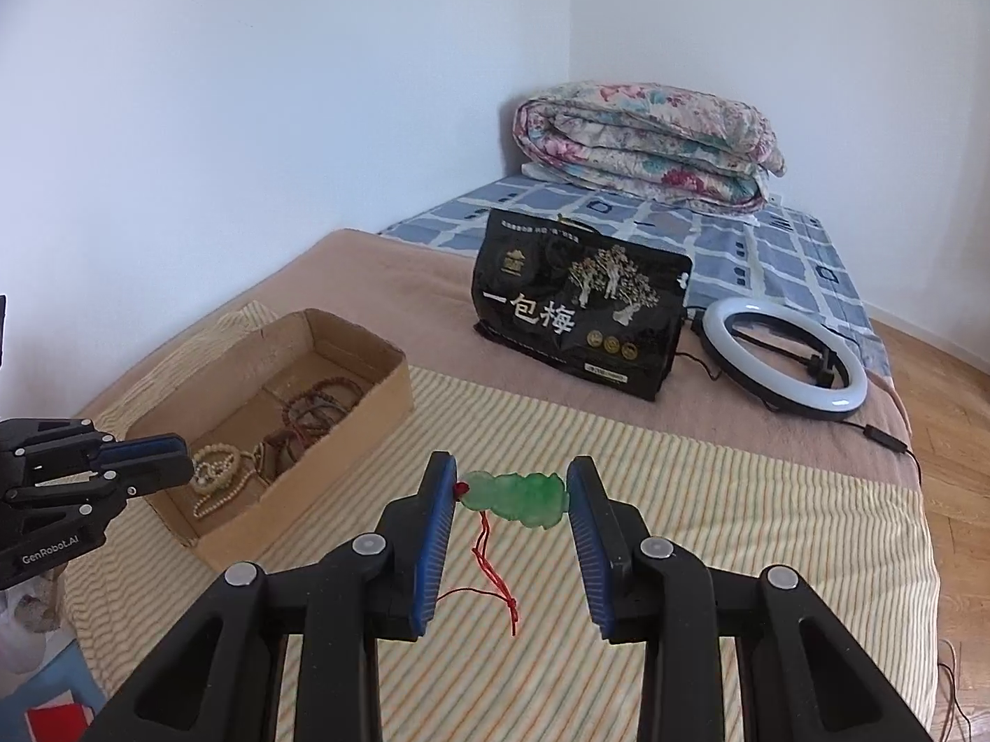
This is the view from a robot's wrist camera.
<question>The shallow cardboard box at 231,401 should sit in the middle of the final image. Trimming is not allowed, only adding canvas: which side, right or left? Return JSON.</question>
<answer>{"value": "left"}</answer>
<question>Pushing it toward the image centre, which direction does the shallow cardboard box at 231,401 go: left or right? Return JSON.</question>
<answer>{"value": "right"}</answer>
